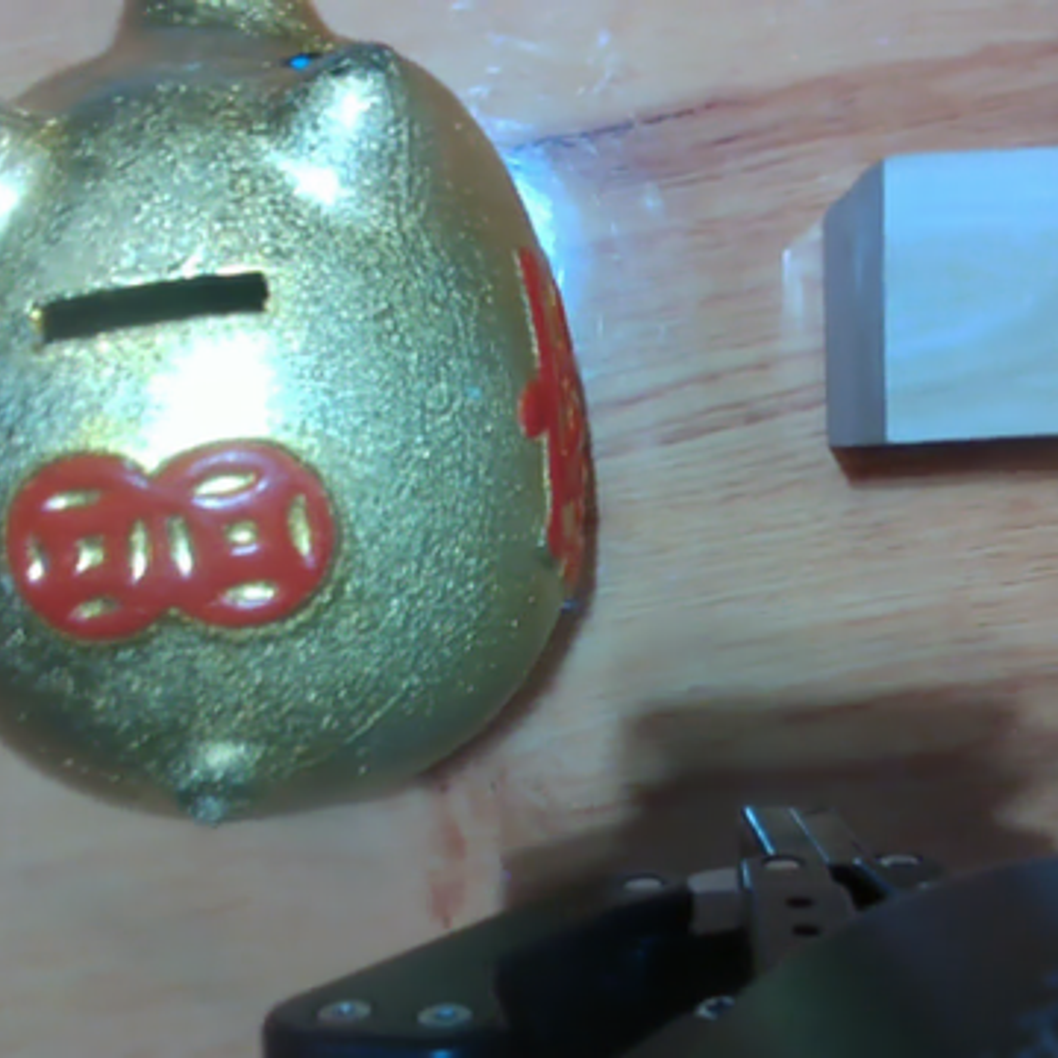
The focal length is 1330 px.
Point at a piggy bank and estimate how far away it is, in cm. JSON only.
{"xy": [236, 471], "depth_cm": 20.5}
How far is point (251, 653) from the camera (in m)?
0.212
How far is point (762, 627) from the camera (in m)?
0.331
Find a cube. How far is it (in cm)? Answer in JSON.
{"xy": [1006, 251], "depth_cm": 26.7}
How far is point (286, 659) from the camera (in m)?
0.214
